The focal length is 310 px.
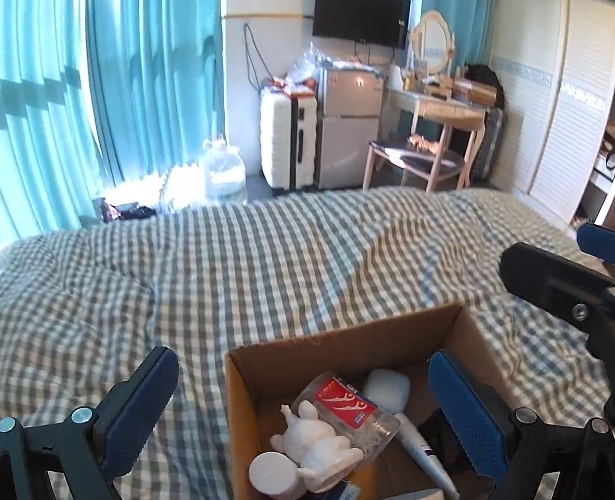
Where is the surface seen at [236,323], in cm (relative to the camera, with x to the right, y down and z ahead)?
(-8.6, 8.8, 36.2)

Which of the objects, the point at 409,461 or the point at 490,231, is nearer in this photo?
the point at 409,461

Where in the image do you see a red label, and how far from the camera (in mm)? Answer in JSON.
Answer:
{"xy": [350, 411], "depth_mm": 233}

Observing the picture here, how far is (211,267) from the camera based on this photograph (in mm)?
422

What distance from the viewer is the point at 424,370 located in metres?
0.316

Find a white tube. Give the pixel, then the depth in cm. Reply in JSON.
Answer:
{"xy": [425, 456], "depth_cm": 20.9}

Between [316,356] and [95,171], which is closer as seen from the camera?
[316,356]

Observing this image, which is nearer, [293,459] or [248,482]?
[248,482]

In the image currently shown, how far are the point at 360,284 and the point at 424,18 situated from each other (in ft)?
7.702

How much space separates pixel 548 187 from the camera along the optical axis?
1935 mm

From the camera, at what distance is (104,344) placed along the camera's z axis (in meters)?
0.304

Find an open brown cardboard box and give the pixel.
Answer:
(245,421)

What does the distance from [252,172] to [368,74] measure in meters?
1.081

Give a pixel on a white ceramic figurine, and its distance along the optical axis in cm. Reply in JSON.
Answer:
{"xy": [315, 446], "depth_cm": 19.6}

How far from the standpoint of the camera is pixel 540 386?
0.262 meters

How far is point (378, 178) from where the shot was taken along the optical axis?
2200 mm

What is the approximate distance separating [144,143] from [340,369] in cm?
215.9

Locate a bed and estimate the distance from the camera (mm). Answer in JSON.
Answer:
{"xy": [264, 260], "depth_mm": 443}

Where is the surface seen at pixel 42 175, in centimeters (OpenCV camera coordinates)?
(-117.4, -34.9, 97.5)

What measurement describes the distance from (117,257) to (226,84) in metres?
1.762

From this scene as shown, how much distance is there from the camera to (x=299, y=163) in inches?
72.68

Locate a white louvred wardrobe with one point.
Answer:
(572, 94)

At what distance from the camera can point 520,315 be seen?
14.68 inches
